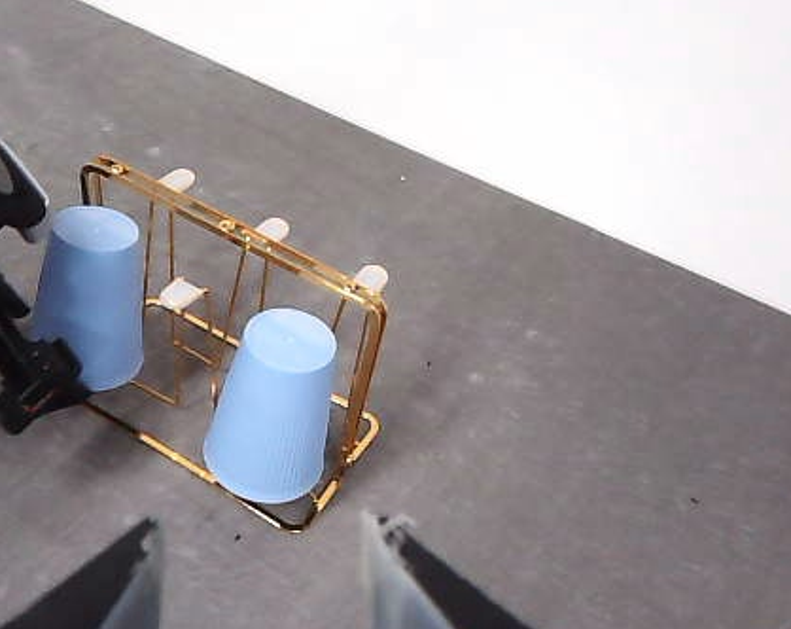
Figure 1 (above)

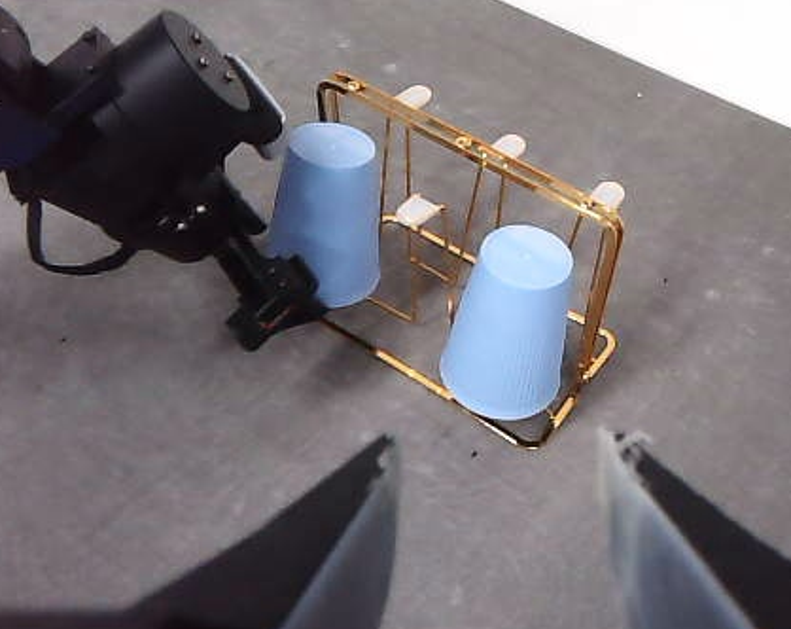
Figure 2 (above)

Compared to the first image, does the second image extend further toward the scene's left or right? left
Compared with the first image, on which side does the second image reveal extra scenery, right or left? left
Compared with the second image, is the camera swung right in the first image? yes
